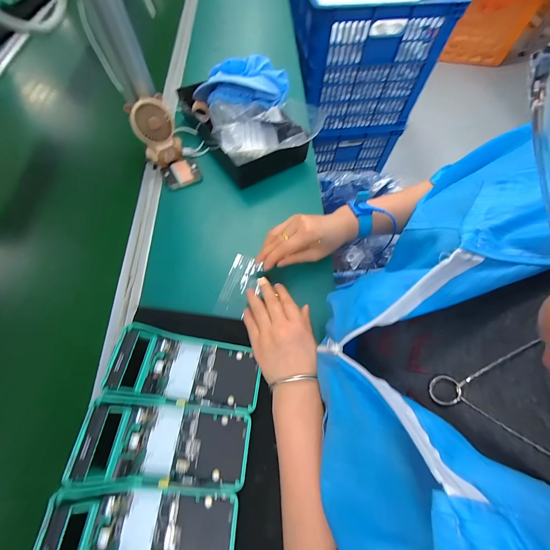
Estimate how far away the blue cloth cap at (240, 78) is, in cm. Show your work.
Edge pixels: (197, 86), (288, 92)
Real size ≈ 17.7 cm
Size in pixels = √((288 − 197)² + (92 − 86)²) = 91 px
Focal length ≈ 260 px
Distance = focal length × real size / size in pixels = 260 × 17.7 / 91 = 50.6 cm
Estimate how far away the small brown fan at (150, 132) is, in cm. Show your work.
Edge pixels: (140, 98), (172, 163)
Real size ≈ 13.0 cm
Size in pixels = √((172 − 140)² + (163 − 98)²) = 72 px
Distance = focal length × real size / size in pixels = 260 × 13.0 / 72 = 46.9 cm
